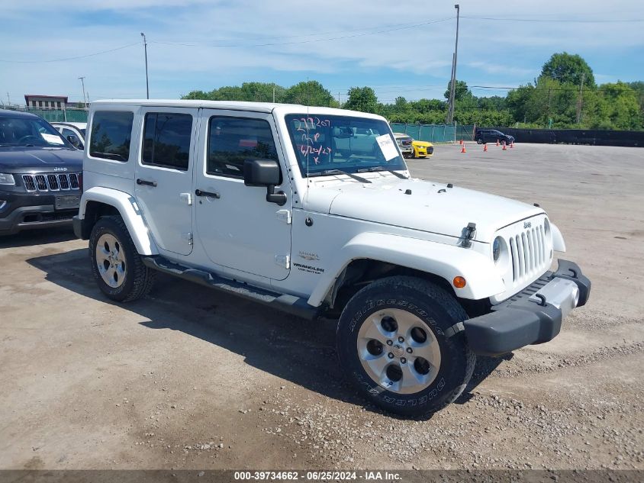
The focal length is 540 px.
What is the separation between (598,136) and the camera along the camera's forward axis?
54113mm

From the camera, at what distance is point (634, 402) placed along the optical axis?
3.82 m

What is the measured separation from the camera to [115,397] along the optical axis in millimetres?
3739

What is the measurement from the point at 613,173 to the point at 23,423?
912 inches

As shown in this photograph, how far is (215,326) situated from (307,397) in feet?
5.10

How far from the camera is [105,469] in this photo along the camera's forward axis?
2972mm

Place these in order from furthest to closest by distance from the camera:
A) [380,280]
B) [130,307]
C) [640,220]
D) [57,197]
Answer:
[640,220] → [57,197] → [130,307] → [380,280]

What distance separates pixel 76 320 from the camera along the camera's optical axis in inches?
200

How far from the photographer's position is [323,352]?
179 inches

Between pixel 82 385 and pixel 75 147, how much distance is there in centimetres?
641

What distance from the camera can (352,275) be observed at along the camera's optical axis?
3906 mm

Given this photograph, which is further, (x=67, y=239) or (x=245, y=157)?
(x=67, y=239)

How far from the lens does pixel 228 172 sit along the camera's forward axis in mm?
4468

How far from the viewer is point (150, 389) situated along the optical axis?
385 centimetres

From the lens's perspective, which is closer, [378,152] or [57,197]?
[378,152]

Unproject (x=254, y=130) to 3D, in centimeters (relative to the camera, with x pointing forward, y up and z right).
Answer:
(430, 88, -54)

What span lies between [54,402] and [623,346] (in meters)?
4.64

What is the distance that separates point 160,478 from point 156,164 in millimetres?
3003

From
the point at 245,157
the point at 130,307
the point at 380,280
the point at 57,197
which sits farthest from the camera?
the point at 57,197

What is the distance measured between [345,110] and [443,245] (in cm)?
211

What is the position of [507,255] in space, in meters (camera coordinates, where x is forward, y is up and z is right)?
(3.50, -0.09, 1.21)

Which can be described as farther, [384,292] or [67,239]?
[67,239]

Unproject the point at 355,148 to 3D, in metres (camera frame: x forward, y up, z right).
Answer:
(4.70, 0.81, 0.29)
